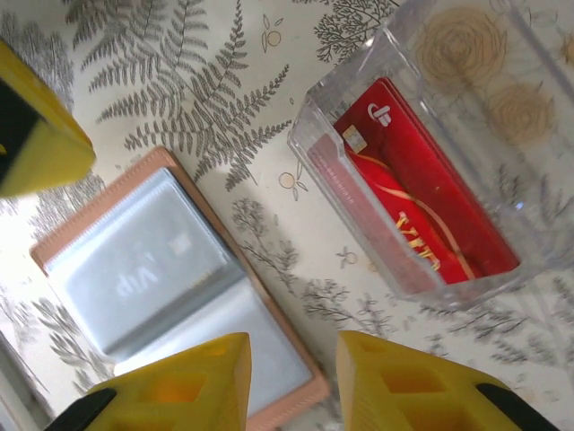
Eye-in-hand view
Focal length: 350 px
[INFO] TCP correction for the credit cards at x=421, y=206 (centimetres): right 5.1 and up 1.7
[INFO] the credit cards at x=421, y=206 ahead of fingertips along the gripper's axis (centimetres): 5.6
